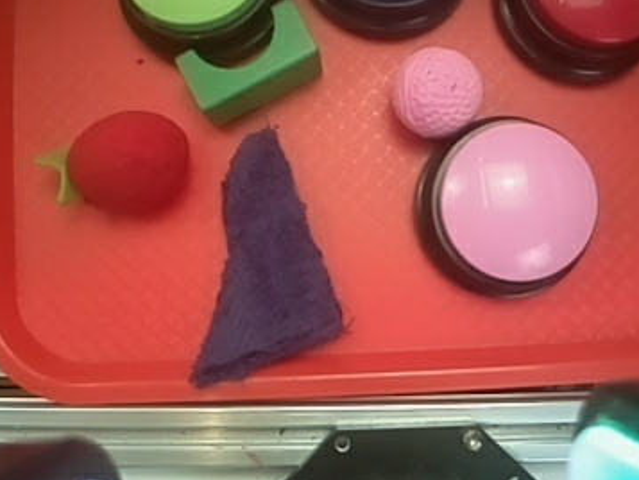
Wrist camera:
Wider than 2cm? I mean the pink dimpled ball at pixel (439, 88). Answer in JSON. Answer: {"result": true}
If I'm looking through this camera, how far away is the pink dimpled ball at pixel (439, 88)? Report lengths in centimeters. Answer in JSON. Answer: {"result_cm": 26.1}
